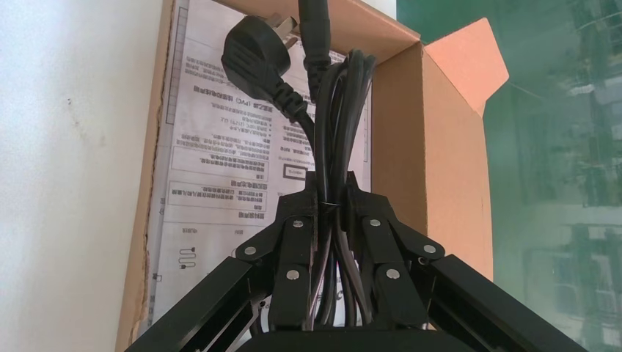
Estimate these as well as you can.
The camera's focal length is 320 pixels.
(1) I want to know how far the point at <15, 287> is from the camera.
Solution: 13.1 cm
(2) The printed sheet at <220, 155> — depth?
Solution: 19.0 cm
(3) Depth estimate for the point at <45, 163>, please.
Solution: 14.1 cm
(4) Find the distance between the printed sheet at <220, 155> and the point at <141, 283>.
Solution: 8.0 cm
(5) Are the camera and the point at <181, 287> separated by more than 31 cm? True or false?
Solution: false
